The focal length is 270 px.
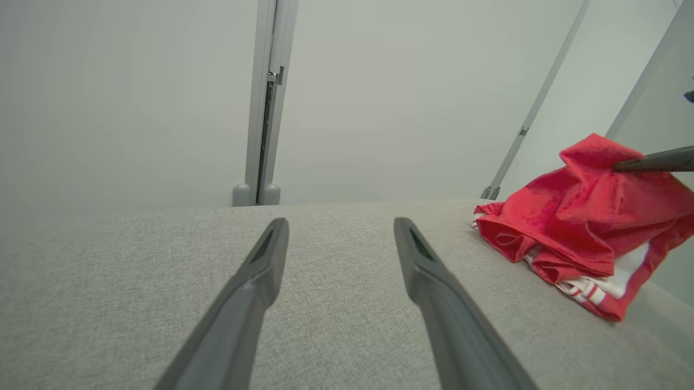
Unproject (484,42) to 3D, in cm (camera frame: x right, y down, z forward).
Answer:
(38.1, -40.4, 71.7)

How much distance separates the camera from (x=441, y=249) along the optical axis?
1.020 feet

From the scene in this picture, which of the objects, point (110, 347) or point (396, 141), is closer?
point (110, 347)

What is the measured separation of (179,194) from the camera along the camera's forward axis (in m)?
0.572

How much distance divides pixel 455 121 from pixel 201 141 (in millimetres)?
705

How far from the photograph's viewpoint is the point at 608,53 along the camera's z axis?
740 millimetres

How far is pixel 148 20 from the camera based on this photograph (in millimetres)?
408

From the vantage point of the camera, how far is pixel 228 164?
1.940 feet

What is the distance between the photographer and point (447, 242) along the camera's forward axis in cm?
33.0

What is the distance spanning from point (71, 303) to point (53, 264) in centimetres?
5.3

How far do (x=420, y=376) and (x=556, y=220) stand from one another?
27.5 centimetres

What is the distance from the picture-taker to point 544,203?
34.9 cm

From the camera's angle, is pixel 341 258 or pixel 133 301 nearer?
pixel 133 301

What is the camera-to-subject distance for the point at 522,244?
1.047 ft

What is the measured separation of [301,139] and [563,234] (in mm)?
526

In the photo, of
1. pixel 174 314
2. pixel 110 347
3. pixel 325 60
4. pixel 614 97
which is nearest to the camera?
pixel 110 347

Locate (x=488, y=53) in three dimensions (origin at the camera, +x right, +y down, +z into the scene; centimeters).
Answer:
(40.3, -38.5, 74.0)

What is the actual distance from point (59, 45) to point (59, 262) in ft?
1.273

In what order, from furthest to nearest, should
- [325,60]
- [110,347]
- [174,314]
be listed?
[325,60]
[174,314]
[110,347]

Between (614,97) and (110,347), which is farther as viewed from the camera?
(614,97)

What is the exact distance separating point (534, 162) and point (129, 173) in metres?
1.170

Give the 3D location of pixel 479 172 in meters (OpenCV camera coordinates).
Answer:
(0.507, -0.065, 1.009)

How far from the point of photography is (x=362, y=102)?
66.9 cm
